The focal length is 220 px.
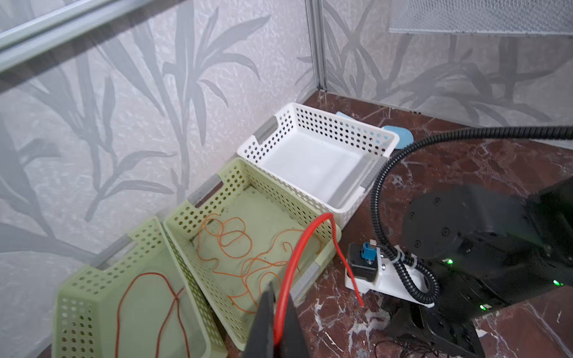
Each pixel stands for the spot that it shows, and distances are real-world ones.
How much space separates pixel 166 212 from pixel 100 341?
0.261 meters

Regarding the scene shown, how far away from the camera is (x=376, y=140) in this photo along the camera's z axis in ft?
1.569

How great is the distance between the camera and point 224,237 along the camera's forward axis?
18.63 inches

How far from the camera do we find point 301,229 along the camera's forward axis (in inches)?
17.63

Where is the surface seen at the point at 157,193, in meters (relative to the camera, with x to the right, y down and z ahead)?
(-0.312, 0.033, 0.511)

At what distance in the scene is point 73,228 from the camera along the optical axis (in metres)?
0.409

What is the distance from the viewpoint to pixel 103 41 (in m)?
0.349

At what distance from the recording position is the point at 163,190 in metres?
0.520

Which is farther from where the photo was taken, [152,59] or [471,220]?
[152,59]

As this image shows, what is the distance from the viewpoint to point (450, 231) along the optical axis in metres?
0.173

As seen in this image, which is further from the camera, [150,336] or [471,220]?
[150,336]

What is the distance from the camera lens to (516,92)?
494mm

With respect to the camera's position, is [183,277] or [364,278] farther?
[183,277]

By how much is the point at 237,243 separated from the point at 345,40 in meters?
0.620

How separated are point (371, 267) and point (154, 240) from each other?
446mm

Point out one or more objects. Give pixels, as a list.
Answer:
- red cable (304, 235)

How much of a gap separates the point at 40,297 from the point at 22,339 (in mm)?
89

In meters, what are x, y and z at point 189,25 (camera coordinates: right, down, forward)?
(-0.200, -0.294, 0.437)
